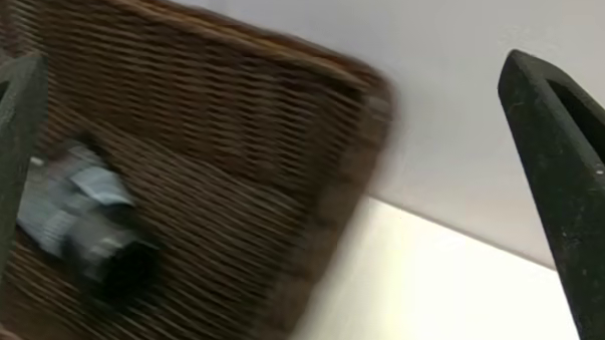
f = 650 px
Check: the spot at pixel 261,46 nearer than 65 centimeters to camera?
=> yes
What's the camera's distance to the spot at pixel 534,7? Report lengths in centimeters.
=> 26.2 centimeters
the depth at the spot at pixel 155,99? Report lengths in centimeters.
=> 39.3 centimeters
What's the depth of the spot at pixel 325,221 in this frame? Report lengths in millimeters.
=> 273 millimeters
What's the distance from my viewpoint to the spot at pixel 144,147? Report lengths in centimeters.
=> 41.7 centimeters
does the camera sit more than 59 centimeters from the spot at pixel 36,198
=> no
